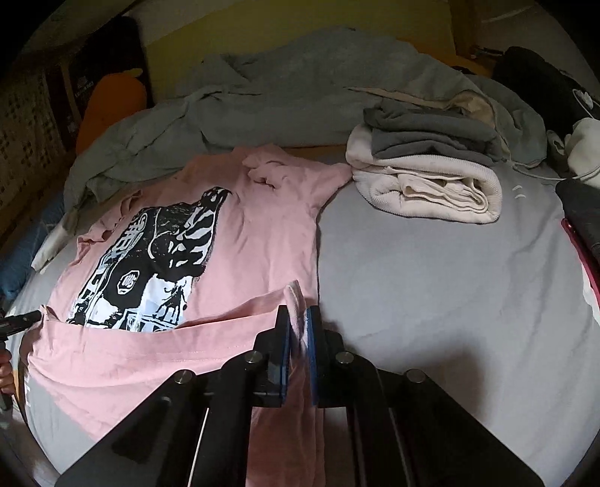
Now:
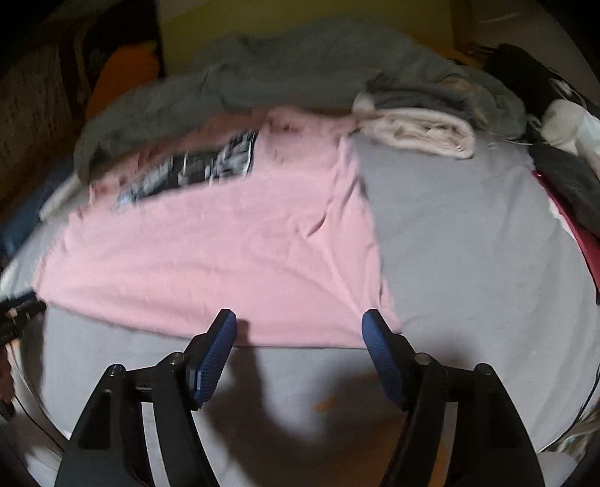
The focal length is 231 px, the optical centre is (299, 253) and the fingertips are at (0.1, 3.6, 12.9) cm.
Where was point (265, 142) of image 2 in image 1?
[231, 208]
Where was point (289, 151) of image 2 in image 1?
[259, 222]
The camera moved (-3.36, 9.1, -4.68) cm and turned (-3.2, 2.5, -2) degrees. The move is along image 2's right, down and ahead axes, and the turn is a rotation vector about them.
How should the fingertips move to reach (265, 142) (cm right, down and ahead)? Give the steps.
In image 1: (231, 208)
Lens distortion: too large to triangulate
Depth ≈ 29.3 cm
Right of the camera ≈ -4.8 cm
Down from the camera ≈ -15.5 cm
From the fingertips = (right, down, depth) − fingertips = (-4.8, -15.5, 29.3) − (0.1, 3.6, 12.9) = (-4.9, -19.1, 16.4) cm
Between the fingers? no
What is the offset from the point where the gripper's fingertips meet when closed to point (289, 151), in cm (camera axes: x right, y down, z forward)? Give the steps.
In image 1: (259, 222)
Lens distortion: too large to triangulate
Depth ≈ 25.5 cm
Right of the camera ≈ -1.2 cm
Down from the camera ≈ -12.0 cm
From the fingertips = (right, down, depth) − fingertips = (-1.2, -12.0, 25.5) − (0.1, 3.6, 12.9) = (-1.3, -15.6, 12.6) cm
Between the fingers? no
